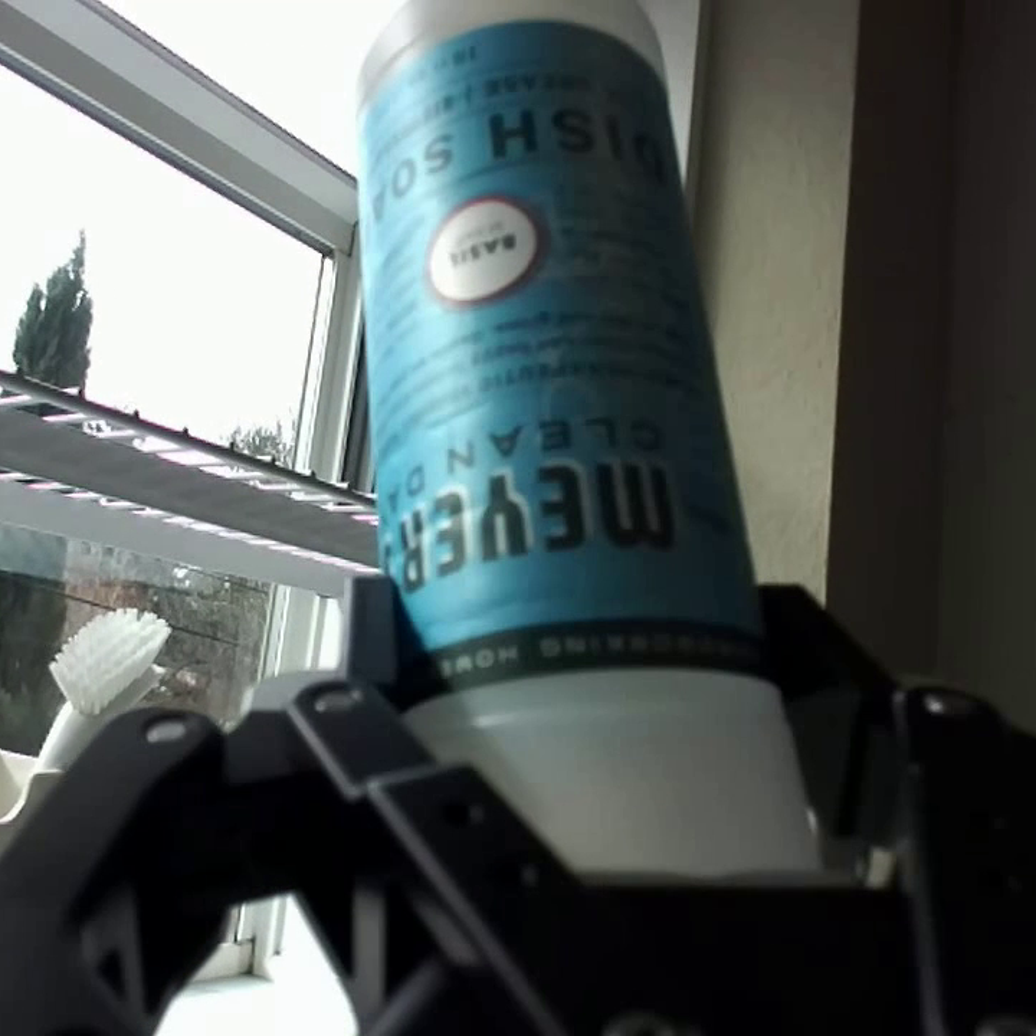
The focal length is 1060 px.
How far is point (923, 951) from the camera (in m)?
0.077
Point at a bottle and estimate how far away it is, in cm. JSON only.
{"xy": [561, 512], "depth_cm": 14.0}
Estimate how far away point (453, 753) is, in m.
0.134
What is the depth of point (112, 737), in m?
0.114
